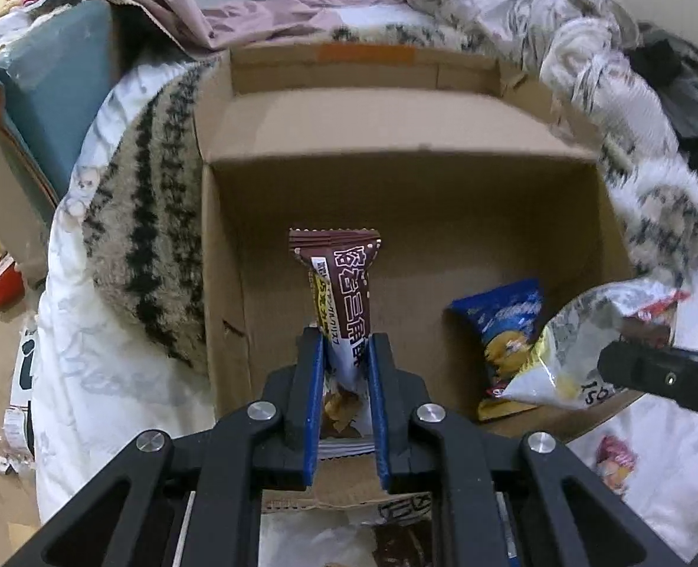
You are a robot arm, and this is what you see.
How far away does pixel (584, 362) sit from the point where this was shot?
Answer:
13.6 centimeters.
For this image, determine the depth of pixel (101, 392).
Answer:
Estimated at 24.0 centimeters.
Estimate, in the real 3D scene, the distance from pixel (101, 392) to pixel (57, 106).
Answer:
Approximately 39.7 centimeters.
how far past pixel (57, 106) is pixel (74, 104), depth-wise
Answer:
Around 5.2 centimeters, I think.
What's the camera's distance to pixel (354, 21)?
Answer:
Somewhere near 88.7 centimeters.
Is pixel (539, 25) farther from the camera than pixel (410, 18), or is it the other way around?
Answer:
My answer is pixel (410, 18).
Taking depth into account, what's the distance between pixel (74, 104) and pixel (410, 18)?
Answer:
Somewhere around 103.4 centimeters.
